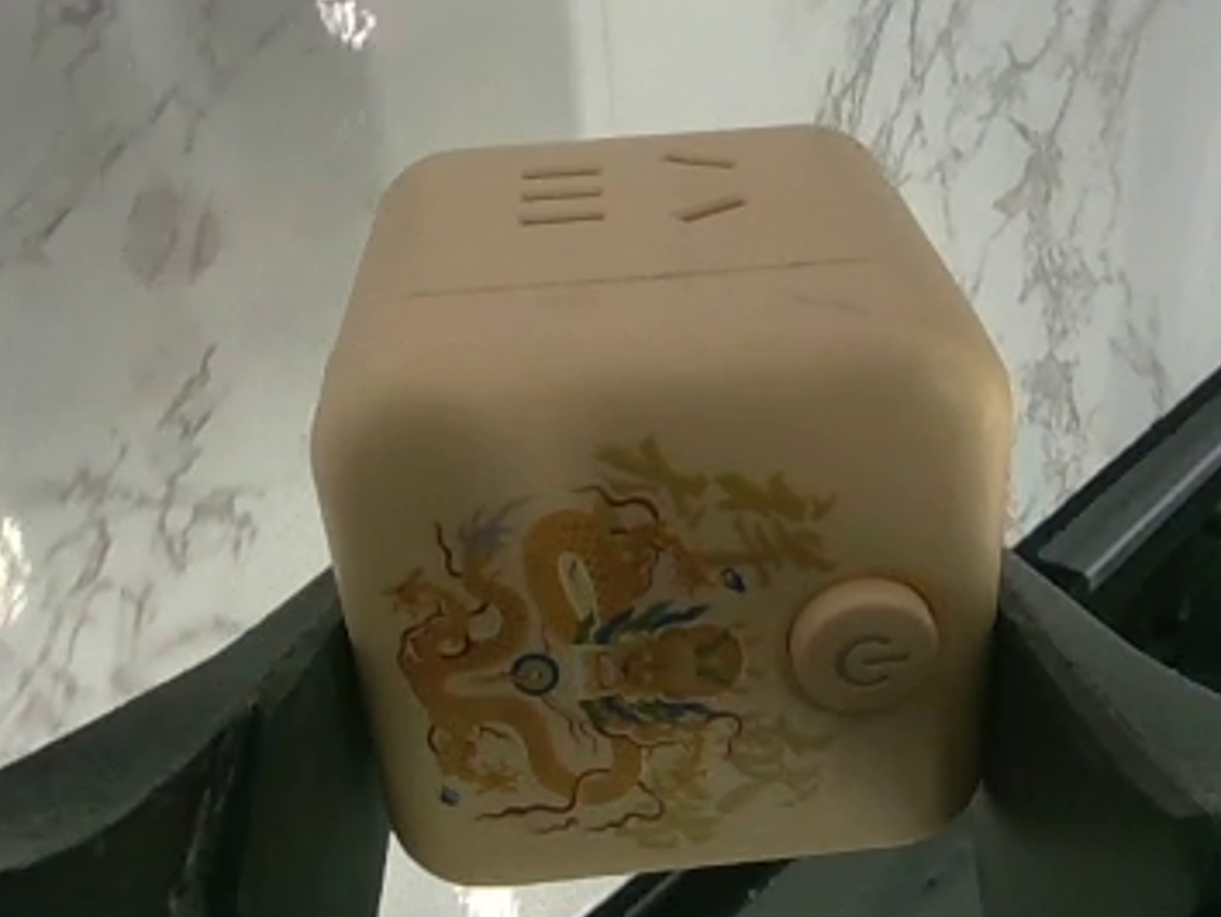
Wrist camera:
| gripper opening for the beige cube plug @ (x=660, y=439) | 53mm |
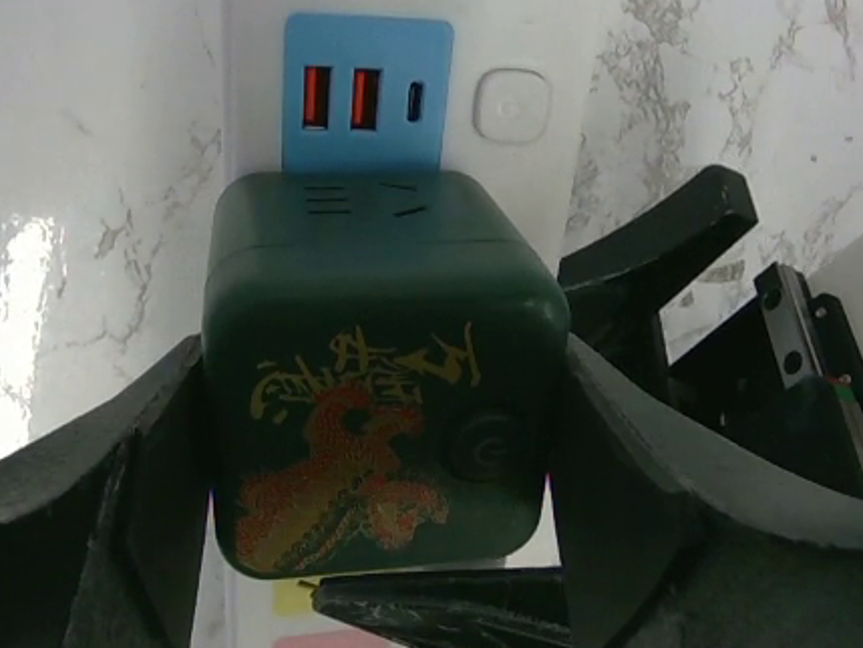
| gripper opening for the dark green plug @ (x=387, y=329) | 53mm |
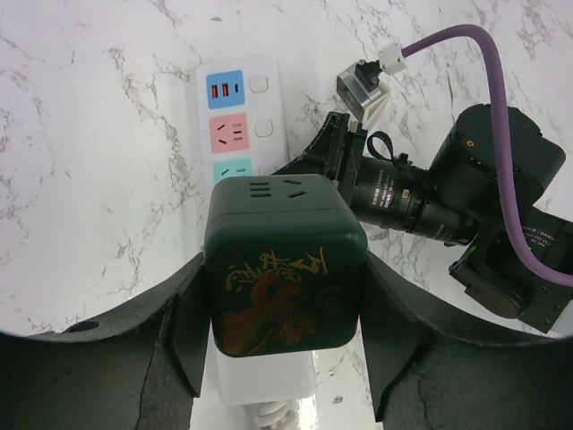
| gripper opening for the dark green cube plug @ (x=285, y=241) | 53mm |
